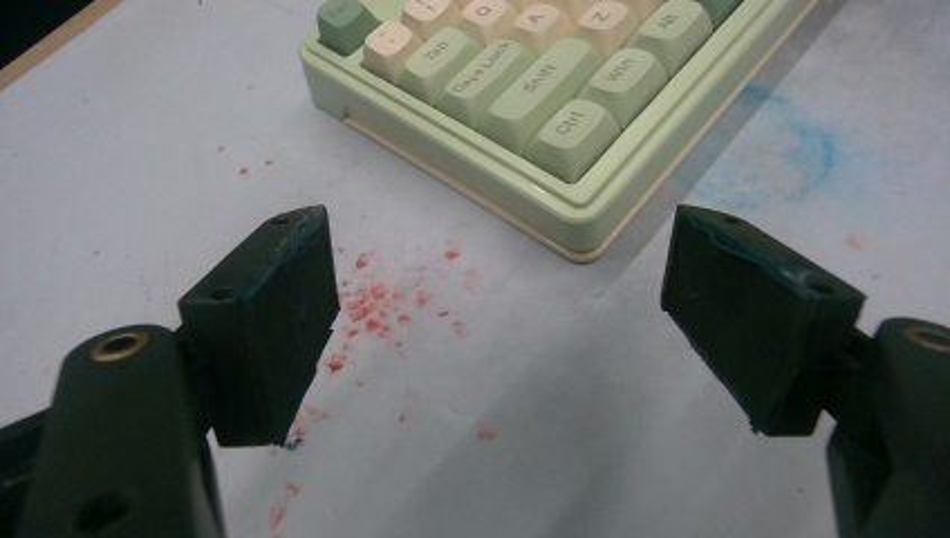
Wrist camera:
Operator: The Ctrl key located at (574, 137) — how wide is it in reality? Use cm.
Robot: 2.2 cm.
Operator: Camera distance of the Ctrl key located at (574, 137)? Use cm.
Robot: 13.1 cm.
